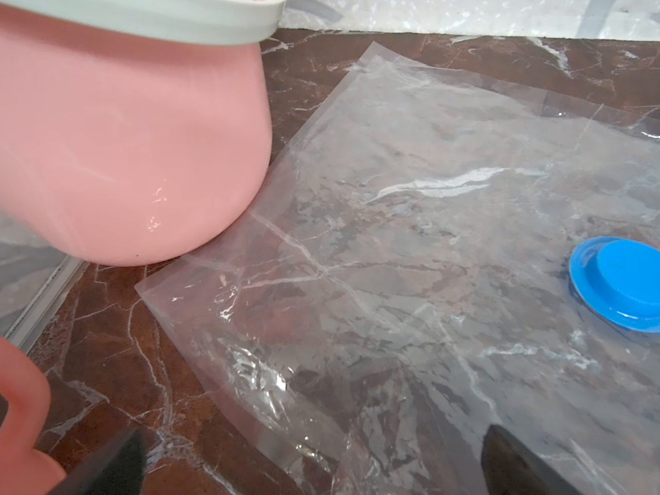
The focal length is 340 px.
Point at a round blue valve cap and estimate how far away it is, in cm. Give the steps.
Location: (628, 281)
Edge pixels: (618, 324), (645, 244)
Apparent span = √((645 − 618)² + (324 − 244)²) = 84 px
Real span ≈ 4.3 cm
Distance = focal length × real span ÷ apparent span = 340 × 4.3 ÷ 84 = 17.4 cm
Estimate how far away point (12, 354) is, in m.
0.149
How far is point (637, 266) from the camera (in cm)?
16.9
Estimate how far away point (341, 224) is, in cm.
22.2
